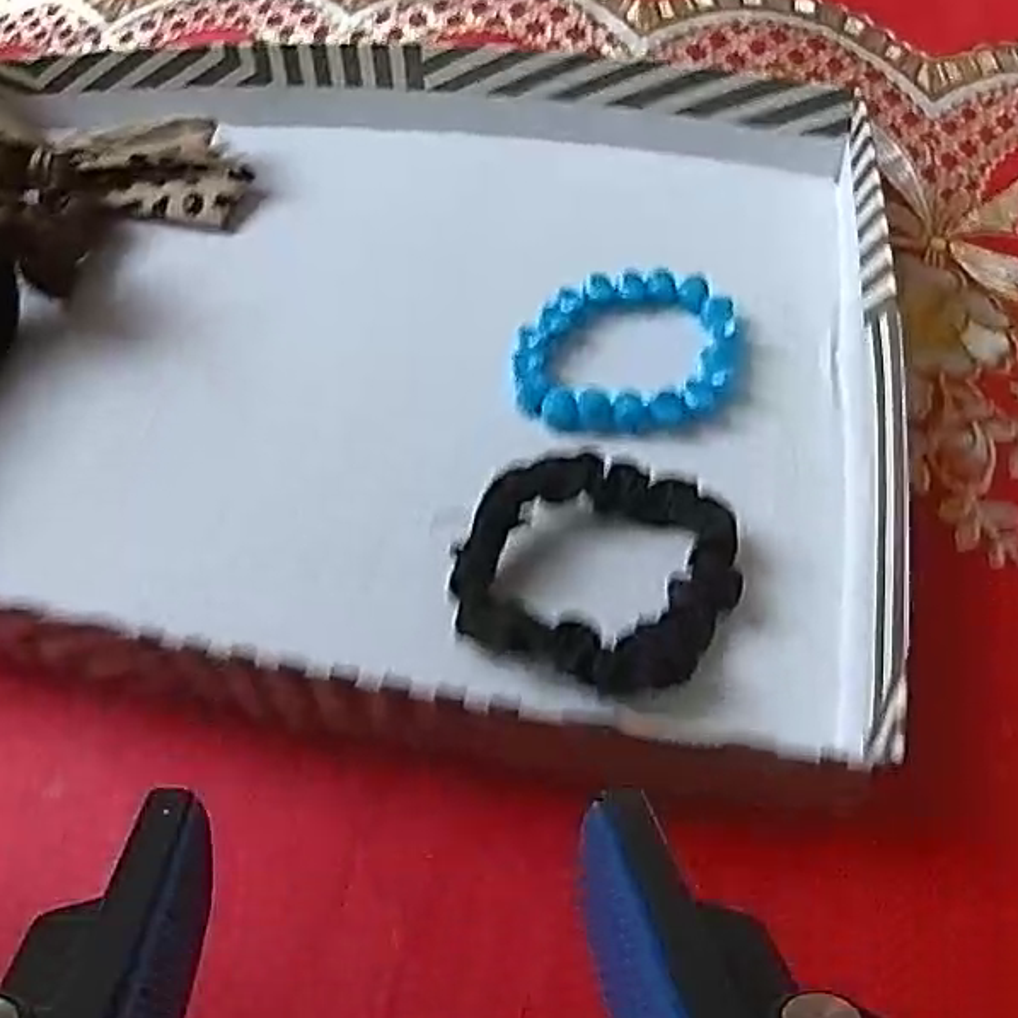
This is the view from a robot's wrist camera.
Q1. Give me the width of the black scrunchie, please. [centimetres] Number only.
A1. 6.0

